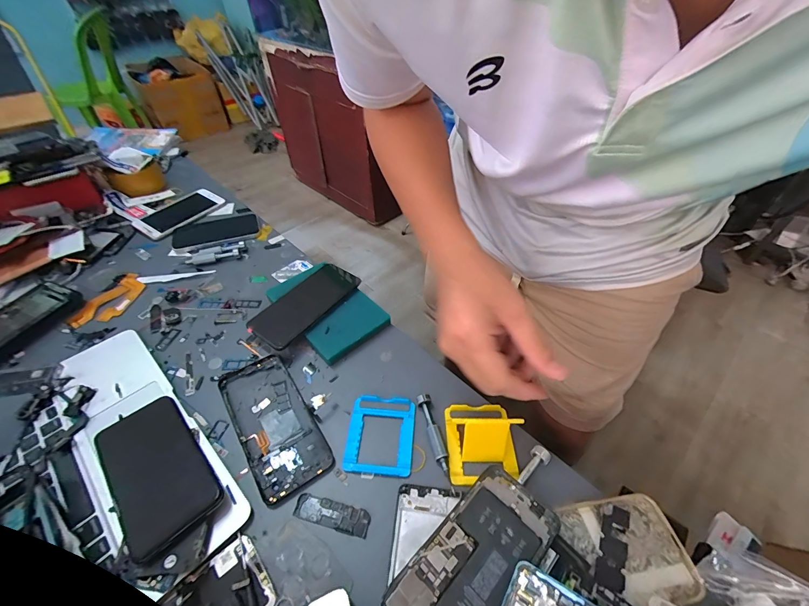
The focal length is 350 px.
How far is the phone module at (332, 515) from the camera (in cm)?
33.4
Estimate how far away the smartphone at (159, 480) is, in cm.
34.8
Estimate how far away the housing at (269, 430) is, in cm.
39.7
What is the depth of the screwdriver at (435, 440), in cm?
37.7
